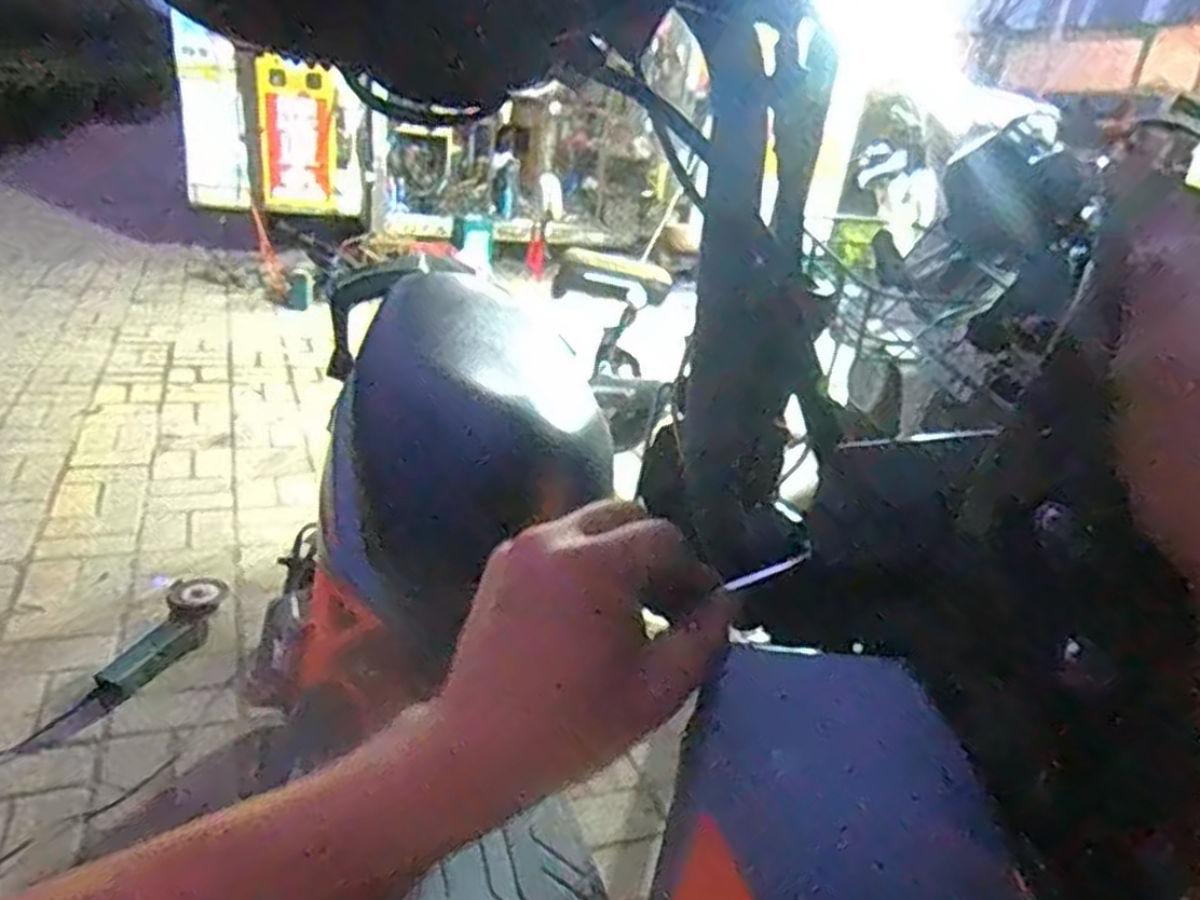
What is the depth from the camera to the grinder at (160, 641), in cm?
147.5
